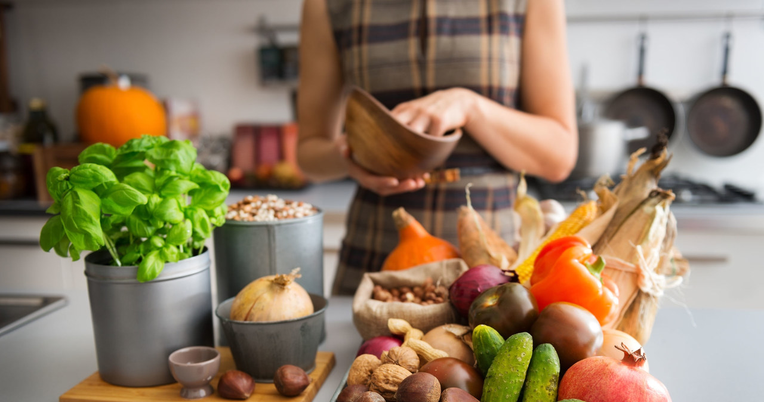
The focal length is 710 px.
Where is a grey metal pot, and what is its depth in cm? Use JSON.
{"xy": [147, 317], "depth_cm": 80.9}
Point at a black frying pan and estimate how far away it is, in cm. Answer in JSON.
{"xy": [644, 107], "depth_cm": 236.2}
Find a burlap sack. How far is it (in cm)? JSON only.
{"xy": [408, 312], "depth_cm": 84.3}
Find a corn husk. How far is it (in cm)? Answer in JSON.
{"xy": [640, 263], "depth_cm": 82.1}
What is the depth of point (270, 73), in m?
2.51
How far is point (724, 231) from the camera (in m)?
1.88
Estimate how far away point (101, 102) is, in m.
2.35
